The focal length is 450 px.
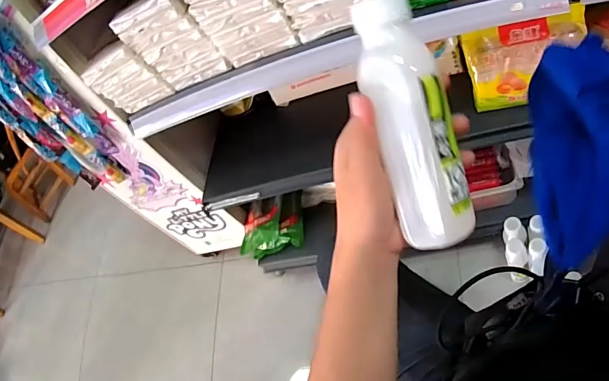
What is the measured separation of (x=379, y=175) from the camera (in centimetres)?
31.2

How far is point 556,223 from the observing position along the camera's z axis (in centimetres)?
28.6

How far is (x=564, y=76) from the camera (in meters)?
0.253

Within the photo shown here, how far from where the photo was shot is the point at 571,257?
275mm

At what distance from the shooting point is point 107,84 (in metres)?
0.812

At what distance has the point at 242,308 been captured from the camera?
1361 millimetres

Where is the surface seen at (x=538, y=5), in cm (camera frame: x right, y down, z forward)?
(33.3, -28.0, 55.7)

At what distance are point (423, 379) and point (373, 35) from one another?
1.419 feet

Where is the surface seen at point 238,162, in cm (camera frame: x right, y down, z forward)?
(-26.6, -11.0, 177.2)

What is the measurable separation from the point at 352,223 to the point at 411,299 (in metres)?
0.371

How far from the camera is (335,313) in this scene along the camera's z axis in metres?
0.351

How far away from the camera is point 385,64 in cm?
28.8

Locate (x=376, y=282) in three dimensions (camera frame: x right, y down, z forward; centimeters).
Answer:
(5.5, 7.3, 34.6)

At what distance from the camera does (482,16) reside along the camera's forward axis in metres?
0.587
